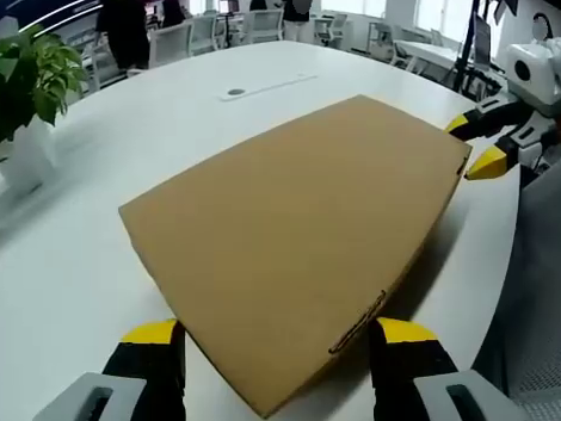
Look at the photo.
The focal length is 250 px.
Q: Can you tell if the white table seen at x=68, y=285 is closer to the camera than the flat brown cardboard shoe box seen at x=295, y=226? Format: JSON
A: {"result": false}
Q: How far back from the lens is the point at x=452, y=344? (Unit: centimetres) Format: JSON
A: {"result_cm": 16.4}
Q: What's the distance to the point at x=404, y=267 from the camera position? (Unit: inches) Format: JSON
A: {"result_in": 4.6}
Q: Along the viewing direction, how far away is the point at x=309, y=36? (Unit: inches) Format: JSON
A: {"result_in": 129.4}
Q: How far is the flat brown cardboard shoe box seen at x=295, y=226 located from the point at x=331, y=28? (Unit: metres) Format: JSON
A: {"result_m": 4.972}
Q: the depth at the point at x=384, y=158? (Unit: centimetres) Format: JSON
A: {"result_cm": 18.0}
